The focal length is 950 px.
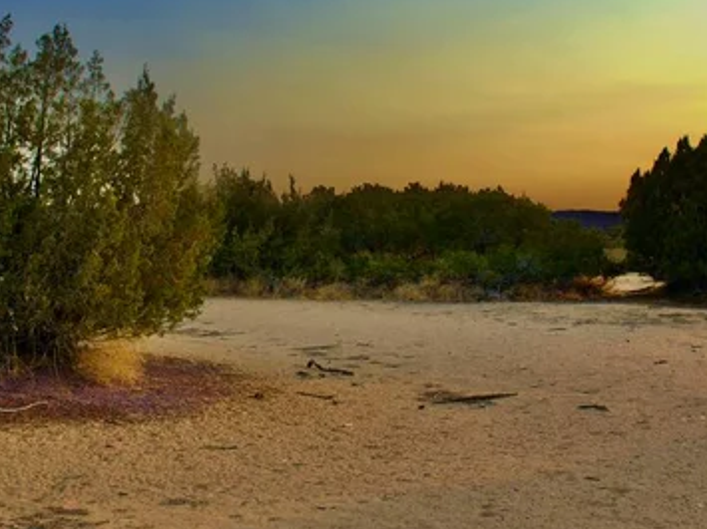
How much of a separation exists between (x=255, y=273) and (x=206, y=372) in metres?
13.2

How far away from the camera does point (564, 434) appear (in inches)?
302

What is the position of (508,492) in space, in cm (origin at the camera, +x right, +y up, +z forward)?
(95, -140, 593)

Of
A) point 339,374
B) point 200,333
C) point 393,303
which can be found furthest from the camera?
point 393,303

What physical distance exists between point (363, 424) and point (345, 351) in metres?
4.58

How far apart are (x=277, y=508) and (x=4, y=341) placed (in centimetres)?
419

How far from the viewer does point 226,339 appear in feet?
44.9

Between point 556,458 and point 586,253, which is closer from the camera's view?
point 556,458

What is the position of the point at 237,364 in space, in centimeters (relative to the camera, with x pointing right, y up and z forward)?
(-136, -118, 1106)

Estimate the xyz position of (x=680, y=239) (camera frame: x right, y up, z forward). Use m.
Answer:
(6.59, 0.51, 19.61)

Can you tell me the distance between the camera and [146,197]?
914 centimetres

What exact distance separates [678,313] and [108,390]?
11.6 metres

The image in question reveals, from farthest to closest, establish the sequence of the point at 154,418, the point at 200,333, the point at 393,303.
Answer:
the point at 393,303 > the point at 200,333 > the point at 154,418

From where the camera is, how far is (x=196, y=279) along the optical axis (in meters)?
9.90

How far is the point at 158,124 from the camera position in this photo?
9225 mm

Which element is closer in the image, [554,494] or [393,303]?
[554,494]

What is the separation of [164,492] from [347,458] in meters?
1.52

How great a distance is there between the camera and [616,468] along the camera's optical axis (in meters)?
6.55

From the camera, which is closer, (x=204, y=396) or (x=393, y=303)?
(x=204, y=396)

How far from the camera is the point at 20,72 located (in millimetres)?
8587

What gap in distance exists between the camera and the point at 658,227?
20489 millimetres

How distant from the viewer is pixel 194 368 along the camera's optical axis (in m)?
10.4

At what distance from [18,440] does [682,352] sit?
849 centimetres
